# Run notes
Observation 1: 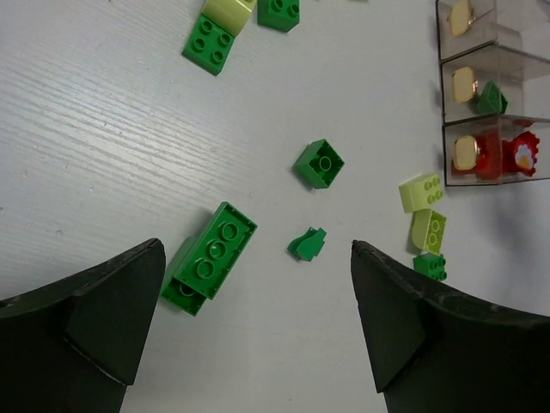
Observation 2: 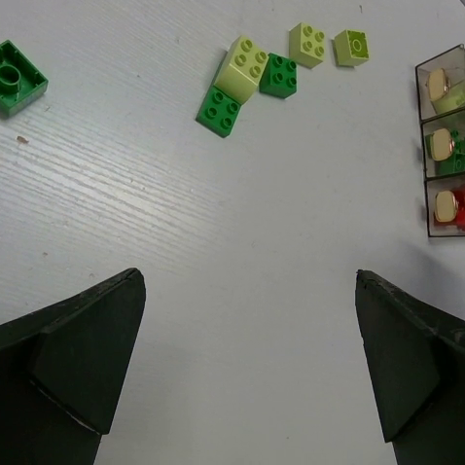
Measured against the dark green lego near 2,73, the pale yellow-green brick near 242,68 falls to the right in the image.
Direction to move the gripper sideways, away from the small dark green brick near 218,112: right.
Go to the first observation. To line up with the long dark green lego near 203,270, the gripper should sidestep left.
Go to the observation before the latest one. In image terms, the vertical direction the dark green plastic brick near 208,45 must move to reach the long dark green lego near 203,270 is down.
